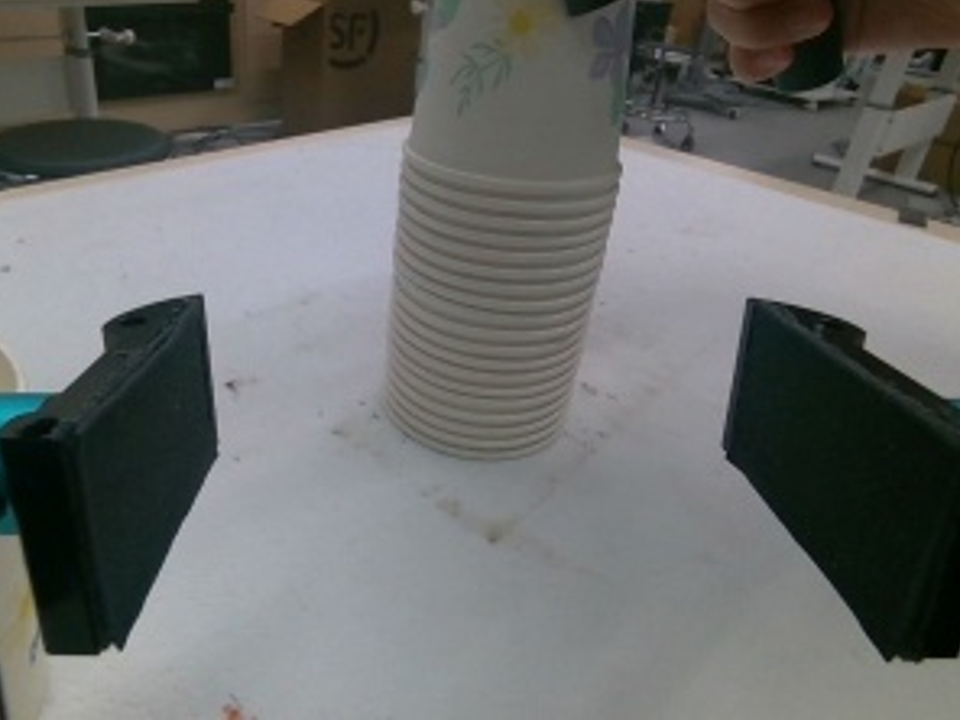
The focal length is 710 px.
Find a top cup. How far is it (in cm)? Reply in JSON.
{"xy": [527, 79], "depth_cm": 19.3}
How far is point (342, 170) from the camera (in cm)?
51.7
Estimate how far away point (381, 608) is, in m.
0.19
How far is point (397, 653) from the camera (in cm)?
18.1
